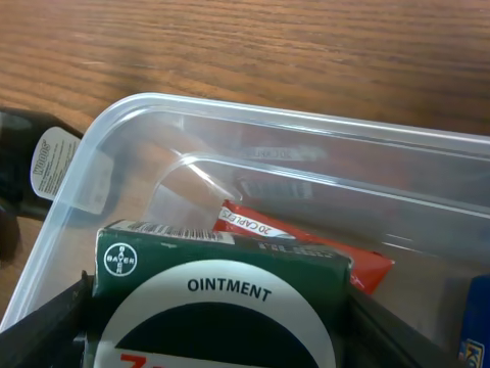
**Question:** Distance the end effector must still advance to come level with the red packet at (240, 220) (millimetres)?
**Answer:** ~47 mm

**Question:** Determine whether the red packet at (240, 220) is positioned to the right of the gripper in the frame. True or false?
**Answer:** true

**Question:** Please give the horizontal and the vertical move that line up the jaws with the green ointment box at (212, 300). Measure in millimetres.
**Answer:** left 0 mm, up 15 mm

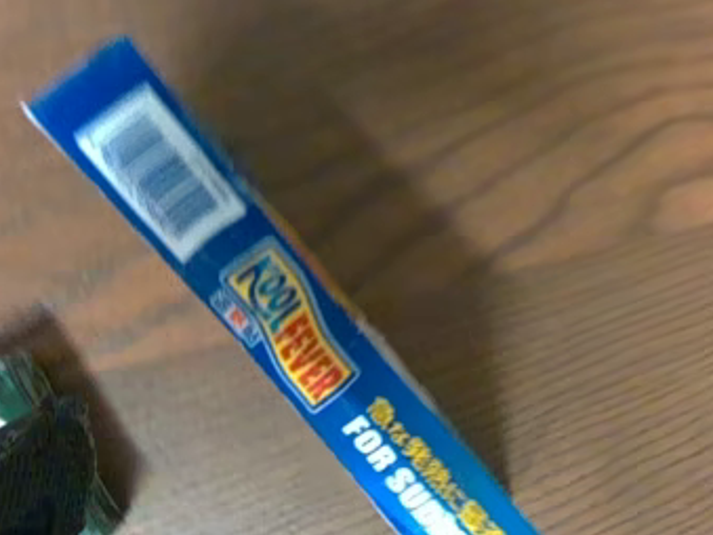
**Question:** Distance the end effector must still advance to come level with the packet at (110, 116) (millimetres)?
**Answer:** ~65 mm

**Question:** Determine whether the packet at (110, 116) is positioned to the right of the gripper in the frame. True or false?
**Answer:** false

